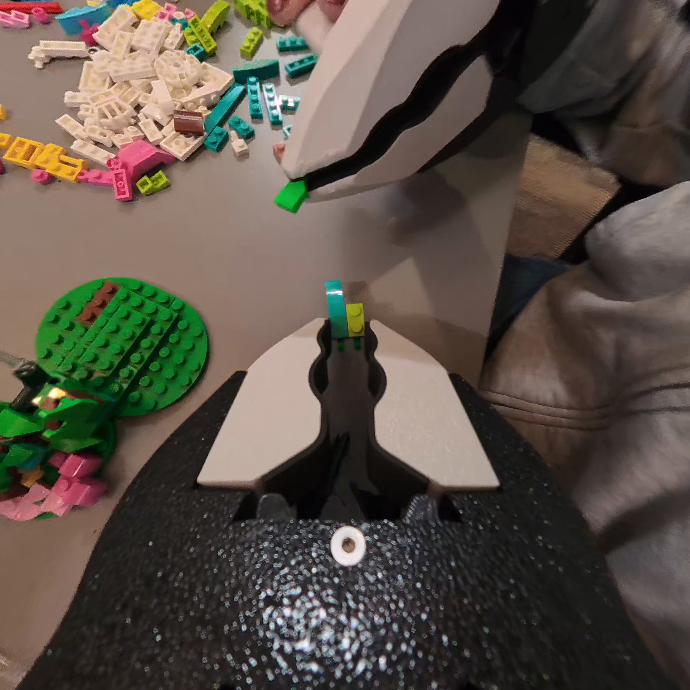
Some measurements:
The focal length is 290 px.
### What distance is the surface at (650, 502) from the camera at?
It's about 0.110 m away.

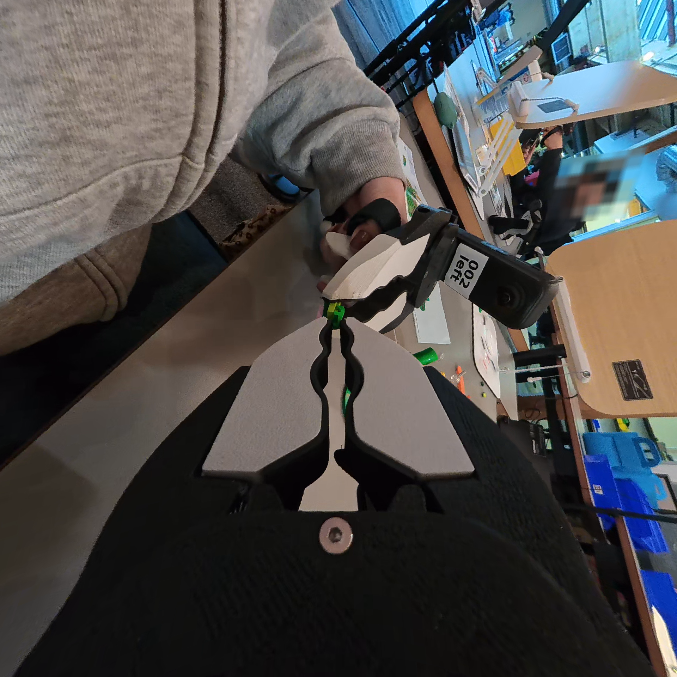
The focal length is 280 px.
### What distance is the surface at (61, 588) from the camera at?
It's about 0.110 m away.

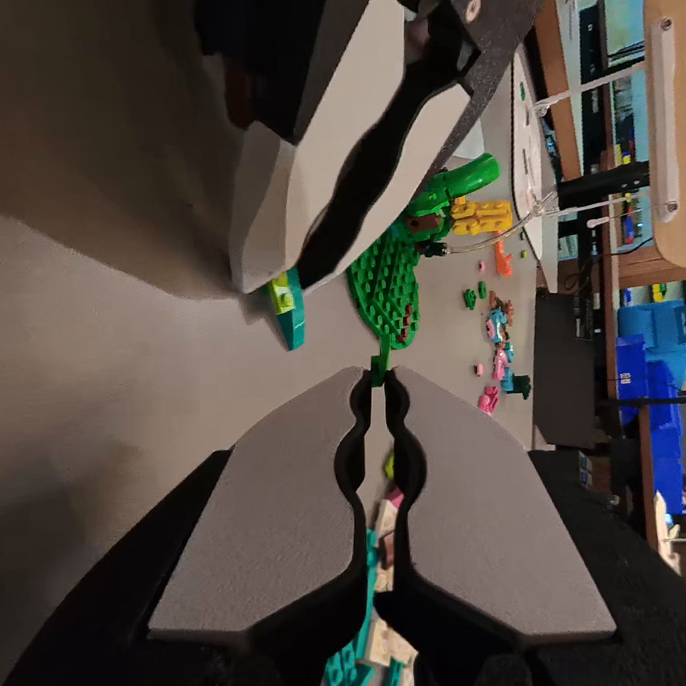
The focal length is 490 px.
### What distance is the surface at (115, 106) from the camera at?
It's about 0.147 m away.

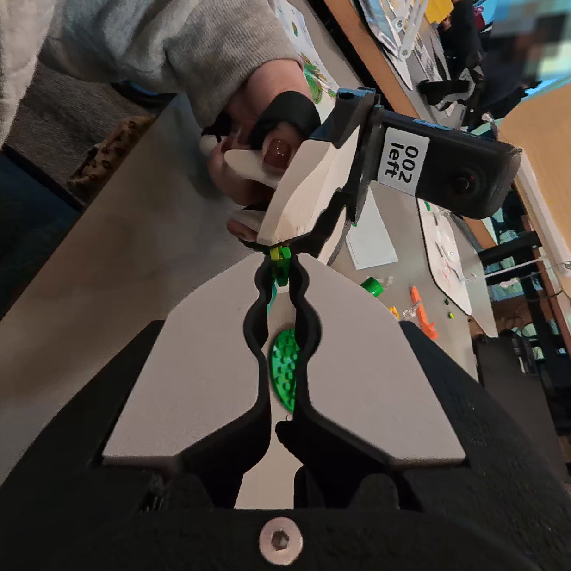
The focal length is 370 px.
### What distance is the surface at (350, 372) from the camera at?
It's about 0.081 m away.

